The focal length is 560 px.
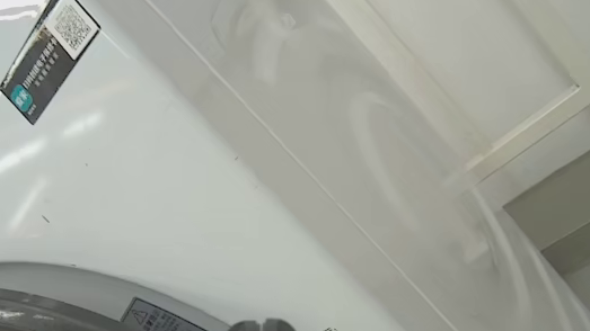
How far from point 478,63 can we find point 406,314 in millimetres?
1051

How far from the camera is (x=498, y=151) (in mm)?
1232

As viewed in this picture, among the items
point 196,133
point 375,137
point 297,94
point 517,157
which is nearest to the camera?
point 196,133

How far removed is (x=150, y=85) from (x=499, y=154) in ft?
3.541

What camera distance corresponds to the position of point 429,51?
1.276 m

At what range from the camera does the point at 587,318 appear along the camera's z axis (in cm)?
70.1

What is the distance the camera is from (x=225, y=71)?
0.323 metres

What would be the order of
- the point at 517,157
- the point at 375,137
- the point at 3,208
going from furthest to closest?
the point at 517,157 → the point at 375,137 → the point at 3,208

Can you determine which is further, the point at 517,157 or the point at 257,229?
the point at 517,157

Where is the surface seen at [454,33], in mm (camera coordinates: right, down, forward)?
(321, -262, 1254)

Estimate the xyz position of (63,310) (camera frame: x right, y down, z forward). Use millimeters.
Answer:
(-126, 76, 282)

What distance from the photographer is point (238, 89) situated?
31.8cm

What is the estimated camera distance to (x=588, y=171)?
124.2 cm

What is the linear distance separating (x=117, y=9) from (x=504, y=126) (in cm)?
113.3

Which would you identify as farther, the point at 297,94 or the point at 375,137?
the point at 375,137

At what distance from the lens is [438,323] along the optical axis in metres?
0.317

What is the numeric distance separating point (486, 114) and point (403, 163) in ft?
2.851

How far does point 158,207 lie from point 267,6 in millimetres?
242

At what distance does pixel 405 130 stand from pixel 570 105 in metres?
0.732

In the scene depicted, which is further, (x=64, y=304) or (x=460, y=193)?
(x=460, y=193)

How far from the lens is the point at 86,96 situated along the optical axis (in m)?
0.280

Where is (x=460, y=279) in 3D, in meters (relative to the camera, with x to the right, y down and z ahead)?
(0.119, 0.082, 0.401)

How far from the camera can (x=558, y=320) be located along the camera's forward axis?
57.4 cm
